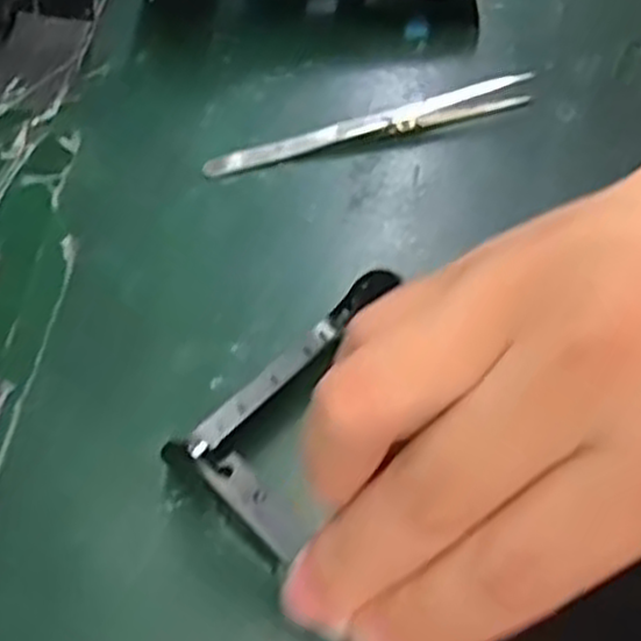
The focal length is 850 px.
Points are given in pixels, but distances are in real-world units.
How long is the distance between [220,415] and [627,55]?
231mm

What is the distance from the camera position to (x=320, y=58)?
0.354 metres

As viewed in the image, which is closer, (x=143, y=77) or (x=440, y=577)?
(x=440, y=577)

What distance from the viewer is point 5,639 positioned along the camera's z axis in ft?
0.792

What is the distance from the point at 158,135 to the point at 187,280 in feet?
0.235

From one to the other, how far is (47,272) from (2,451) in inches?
2.60

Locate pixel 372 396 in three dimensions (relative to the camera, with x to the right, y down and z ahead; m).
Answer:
(0.009, 0.013, 0.147)

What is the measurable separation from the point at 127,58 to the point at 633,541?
298mm

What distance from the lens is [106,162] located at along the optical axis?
12.95 inches

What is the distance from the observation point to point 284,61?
355 millimetres

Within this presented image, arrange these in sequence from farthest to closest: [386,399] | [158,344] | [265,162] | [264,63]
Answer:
1. [264,63]
2. [265,162]
3. [158,344]
4. [386,399]

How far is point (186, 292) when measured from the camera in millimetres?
296

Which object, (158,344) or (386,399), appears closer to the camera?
(386,399)

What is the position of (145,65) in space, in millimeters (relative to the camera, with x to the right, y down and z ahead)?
(-74, -108, 357)

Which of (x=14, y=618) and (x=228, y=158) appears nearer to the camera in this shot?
(x=14, y=618)

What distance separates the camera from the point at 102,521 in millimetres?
255

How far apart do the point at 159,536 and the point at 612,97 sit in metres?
0.240

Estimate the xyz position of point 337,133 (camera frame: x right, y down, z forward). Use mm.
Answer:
(7, -74, 327)

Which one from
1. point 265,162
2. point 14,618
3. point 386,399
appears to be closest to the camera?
point 386,399

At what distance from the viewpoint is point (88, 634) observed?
0.241m

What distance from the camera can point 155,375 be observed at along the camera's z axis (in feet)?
0.918

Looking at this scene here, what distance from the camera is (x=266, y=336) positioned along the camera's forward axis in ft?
0.927

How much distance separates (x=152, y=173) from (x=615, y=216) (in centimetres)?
20.8
